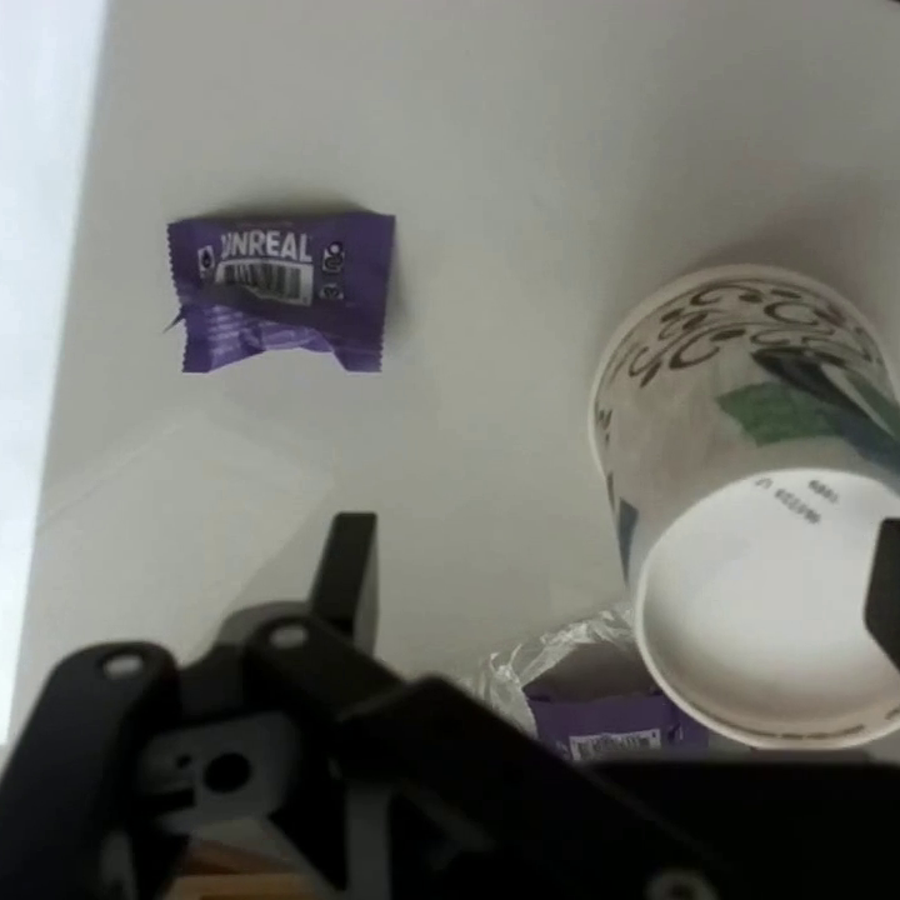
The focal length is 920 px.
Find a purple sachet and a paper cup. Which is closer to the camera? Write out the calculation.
Purple sachet: pixel (278, 279), depth ≈ 28.1 cm
Paper cup: pixel (756, 454), depth ≈ 17.2 cm
Comparison: 17.2 < 28.1
Closer: paper cup
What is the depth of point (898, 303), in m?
0.263
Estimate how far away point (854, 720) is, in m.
0.177
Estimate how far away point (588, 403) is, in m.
0.289
